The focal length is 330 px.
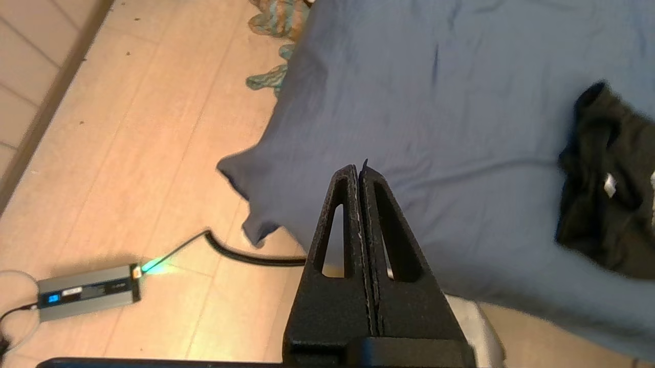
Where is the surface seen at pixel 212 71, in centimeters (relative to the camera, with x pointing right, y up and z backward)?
(-35.6, 37.8, -104.5)

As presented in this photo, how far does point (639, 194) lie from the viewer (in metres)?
0.425

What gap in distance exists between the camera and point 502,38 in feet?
1.575

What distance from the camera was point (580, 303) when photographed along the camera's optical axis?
0.502 m

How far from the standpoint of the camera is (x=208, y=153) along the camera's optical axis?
1.008 meters

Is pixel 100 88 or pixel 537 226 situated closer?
pixel 537 226

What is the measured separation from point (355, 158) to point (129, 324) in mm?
841

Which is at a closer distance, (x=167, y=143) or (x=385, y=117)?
(x=385, y=117)

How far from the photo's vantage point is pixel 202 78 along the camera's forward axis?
1.036 metres

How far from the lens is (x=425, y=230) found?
449 millimetres

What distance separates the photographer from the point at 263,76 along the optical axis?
3.491 ft

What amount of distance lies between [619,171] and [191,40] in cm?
111.6

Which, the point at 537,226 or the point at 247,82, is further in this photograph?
the point at 247,82

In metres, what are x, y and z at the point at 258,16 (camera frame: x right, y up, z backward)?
(-0.219, 0.580, -1.093)

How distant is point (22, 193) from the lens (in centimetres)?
91.6

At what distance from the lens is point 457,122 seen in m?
0.463

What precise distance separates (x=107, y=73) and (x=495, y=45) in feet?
3.440

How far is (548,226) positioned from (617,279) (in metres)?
0.149

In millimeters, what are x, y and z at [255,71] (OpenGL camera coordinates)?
(-224, 385, -1071)

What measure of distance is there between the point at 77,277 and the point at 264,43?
2.899ft

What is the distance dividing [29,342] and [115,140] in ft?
1.910
